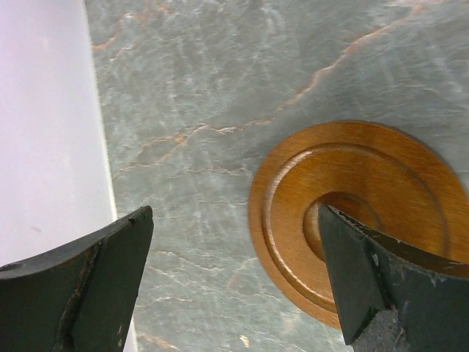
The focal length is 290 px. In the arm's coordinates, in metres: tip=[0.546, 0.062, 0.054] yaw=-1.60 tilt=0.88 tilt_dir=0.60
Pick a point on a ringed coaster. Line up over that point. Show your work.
Ringed coaster: pixel (365, 169)
Where the gripper would land: (257, 204)
Gap right in the image ≈ 0.057 m
Gap up in the image ≈ 0.026 m
Image right, in the arm's axes = (cos(yaw), sin(yaw)) = (cos(-1.60), sin(-1.60)) = (-0.029, -1.000)
Image up, in the arm's axes = (-sin(yaw), cos(yaw)) = (1.000, -0.029)
Move = gap right × image right + gap up × image up = 0.057 × (-0.029, -1.000) + 0.026 × (1.000, -0.029) = (0.024, -0.058) m
Goal = tip + move = (0.546, 0.062) + (0.024, -0.058) = (0.570, 0.004) m
Distance to move = √(0.024² + (-0.058)²) = 0.063 m
Lined up before the move (within 0.02 m)? 0.063 ≥ 0.02, so no
